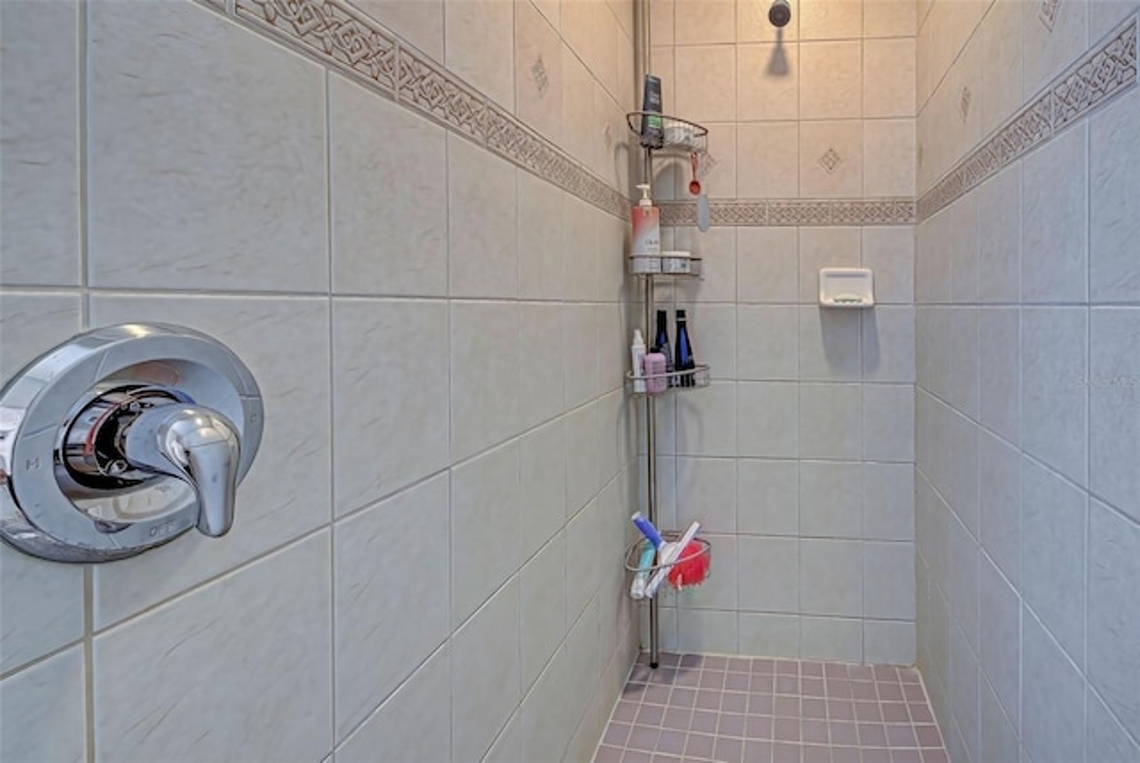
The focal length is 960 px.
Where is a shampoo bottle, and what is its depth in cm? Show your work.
Pixel: (684, 352)
Endpoints: (681, 311), (688, 385)
Apparent span = sqrt((688 - 681)^2 + (385 - 311)^2) = 74 px
Actual span ≈ 23.2 cm
Depth = focal length * actual span / apparent span = 960 * 23.2 / 74 = 301.0 cm
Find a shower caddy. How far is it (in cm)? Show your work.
Pixel: (695, 378)
Endpoints: (652, 662), (674, 116)
Apparent span = sqrt((674 - 652)^2 + (662 - 116)^2) = 546 px
Actual span ≈ 164.0 cm
Depth = focal length * actual span / apparent span = 960 * 164.0 / 546 = 288.4 cm
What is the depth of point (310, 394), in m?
1.366
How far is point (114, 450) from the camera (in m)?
1.118
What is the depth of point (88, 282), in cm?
112.3
